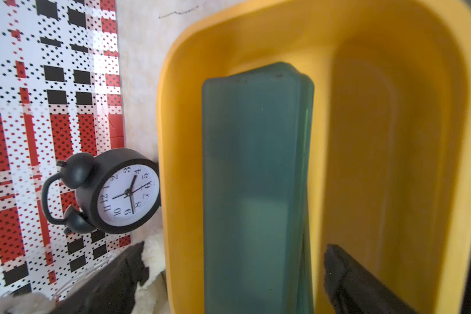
What depth direction, closer to the camera or farther from it, takes the yellow tub seen at 412,123 to the alarm clock?
[a] closer [b] farther
b
From the camera's view, compared with the yellow tub seen at 412,123, is the alarm clock right or left?
[a] right [b] left
b
As seen in this image, should the gripper go down or up to line up with the yellow tub seen at 412,123?
[a] down [b] up
b
